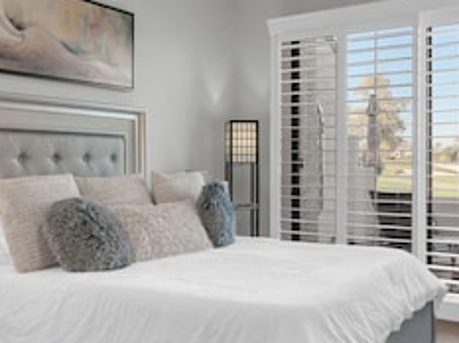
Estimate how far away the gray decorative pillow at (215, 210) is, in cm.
322.5
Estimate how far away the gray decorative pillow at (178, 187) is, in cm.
343.4
